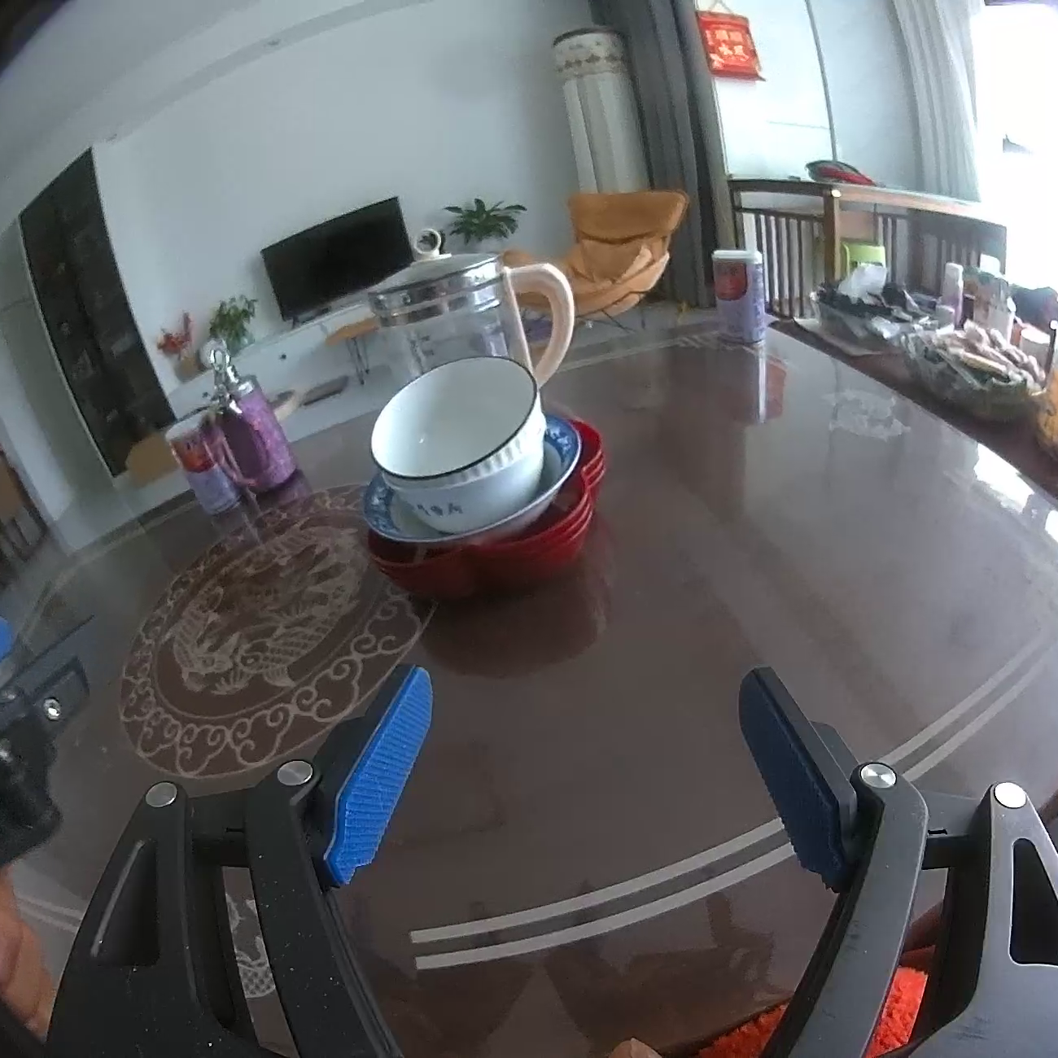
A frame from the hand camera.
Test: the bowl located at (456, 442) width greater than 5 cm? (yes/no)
Yes.
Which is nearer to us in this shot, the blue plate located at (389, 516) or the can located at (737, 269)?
blue plate
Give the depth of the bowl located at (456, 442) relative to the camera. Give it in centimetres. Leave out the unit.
31.7
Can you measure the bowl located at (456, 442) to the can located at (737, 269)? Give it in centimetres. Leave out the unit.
45.0
